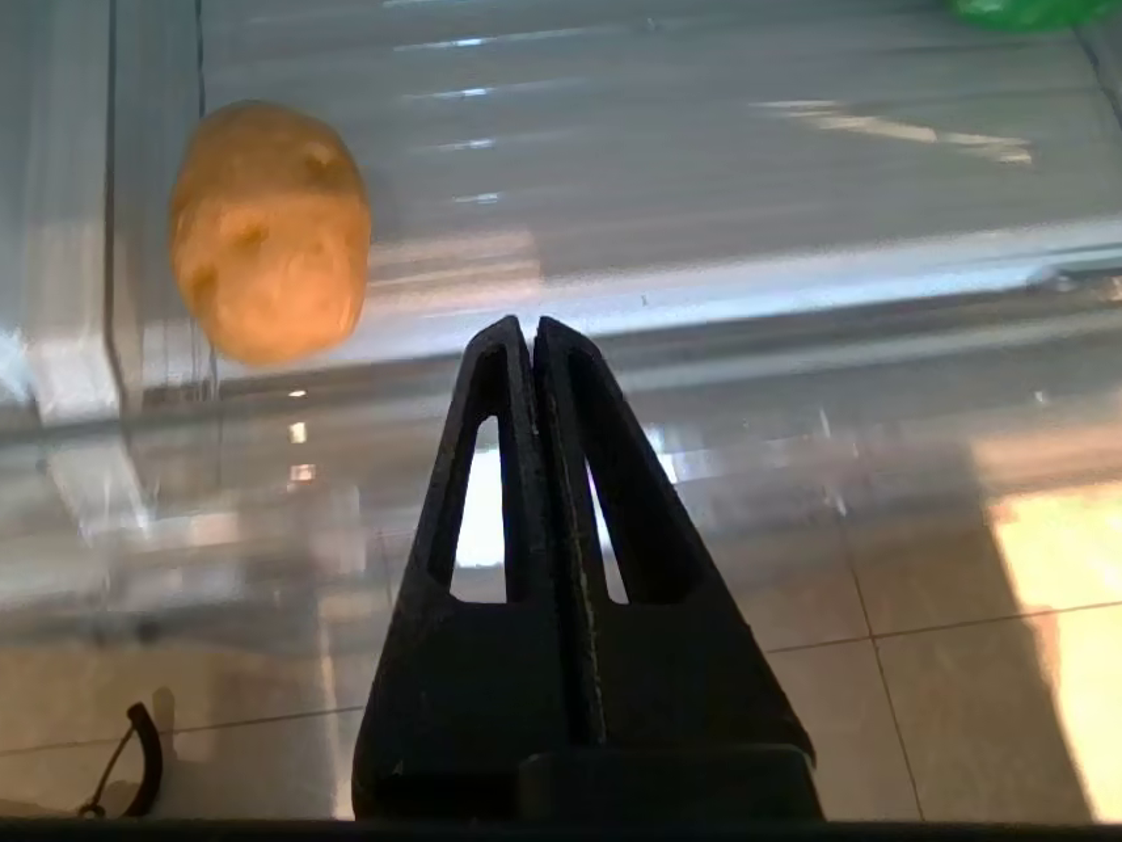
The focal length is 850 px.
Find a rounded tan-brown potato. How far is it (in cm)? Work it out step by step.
Location: (270, 231)
Endpoints: (270, 102), (270, 365)
Size in pixels = 365 - 102 = 263 px
Physical size ≈ 8.5 cm
Distance = focal length × physical size / size in pixels = 850 × 8.5 / 263 = 27.5 cm
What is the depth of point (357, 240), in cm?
27.5
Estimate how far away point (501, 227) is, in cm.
32.0
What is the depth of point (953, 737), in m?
1.008
